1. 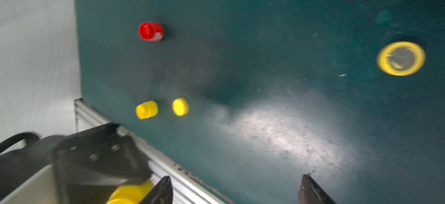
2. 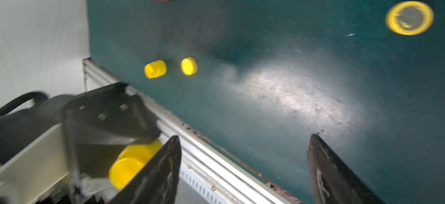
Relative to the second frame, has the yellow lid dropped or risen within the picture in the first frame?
dropped

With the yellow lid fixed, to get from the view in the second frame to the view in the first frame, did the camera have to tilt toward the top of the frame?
yes

